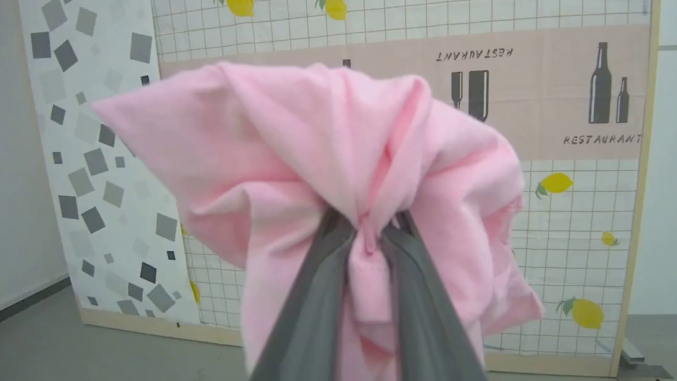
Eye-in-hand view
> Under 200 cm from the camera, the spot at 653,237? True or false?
True
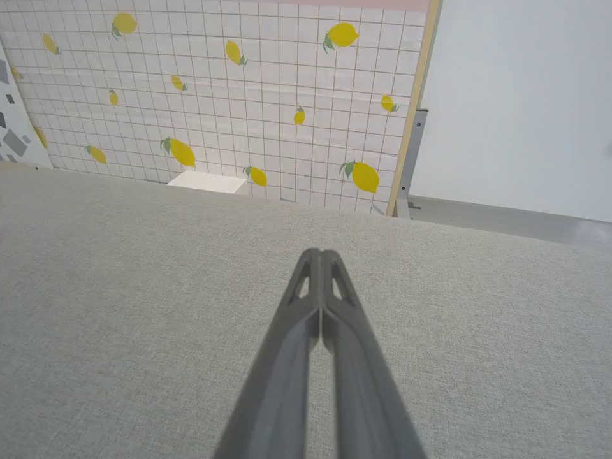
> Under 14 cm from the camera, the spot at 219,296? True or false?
False
